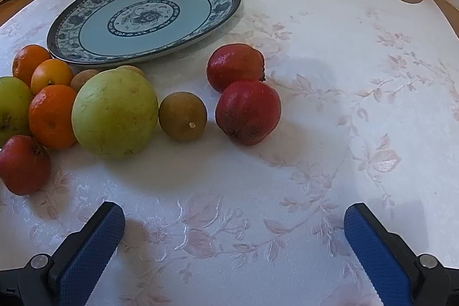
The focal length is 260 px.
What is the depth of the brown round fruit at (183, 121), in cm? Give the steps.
Physical size ≈ 2.5 cm
Edge pixels: (183, 91), (183, 141)
Size in pixels = 141 - 91 = 50 px
Distance = focal length * physical size / size in pixels = 260 * 2.5 / 50 = 13.0 cm
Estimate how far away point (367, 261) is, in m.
0.081
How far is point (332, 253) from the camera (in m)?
0.102
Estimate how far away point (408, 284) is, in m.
0.052
